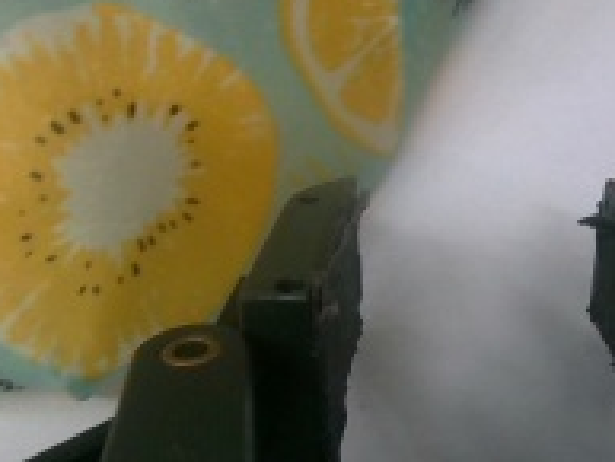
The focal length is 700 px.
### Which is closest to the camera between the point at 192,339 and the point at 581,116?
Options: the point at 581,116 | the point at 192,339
the point at 192,339

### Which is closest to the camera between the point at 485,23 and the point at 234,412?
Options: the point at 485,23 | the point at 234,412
the point at 234,412

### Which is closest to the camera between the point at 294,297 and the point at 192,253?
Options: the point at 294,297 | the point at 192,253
the point at 294,297

